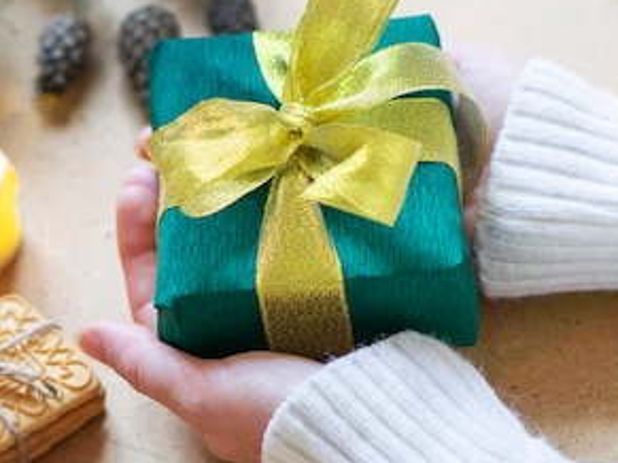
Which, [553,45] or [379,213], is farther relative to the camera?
[553,45]

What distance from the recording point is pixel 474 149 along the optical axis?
800mm

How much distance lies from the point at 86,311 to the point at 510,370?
24cm

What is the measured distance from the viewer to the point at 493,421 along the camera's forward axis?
71 centimetres

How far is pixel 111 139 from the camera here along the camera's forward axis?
2.98 ft

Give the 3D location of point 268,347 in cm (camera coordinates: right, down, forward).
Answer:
(-2, 6, 74)

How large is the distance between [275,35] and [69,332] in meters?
0.20

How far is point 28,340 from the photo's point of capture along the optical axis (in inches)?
31.1

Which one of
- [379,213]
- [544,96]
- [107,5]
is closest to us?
[379,213]

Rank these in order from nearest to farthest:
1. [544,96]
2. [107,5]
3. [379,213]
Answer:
[379,213]
[544,96]
[107,5]

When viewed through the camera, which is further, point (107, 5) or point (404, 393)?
point (107, 5)

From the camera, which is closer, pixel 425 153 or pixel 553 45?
pixel 425 153

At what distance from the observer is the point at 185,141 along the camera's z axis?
735 mm

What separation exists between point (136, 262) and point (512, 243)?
0.67ft

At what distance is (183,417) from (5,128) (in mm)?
258

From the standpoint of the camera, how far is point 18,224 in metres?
0.86

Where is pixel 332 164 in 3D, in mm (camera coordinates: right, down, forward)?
(12, -34, 738)

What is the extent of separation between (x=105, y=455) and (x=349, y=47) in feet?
0.83

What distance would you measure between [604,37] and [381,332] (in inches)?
12.4

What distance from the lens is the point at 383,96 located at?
74 cm

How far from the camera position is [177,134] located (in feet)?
2.43

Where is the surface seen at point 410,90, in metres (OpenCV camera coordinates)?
(0.05, -0.07, 0.74)

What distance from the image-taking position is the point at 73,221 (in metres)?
0.88
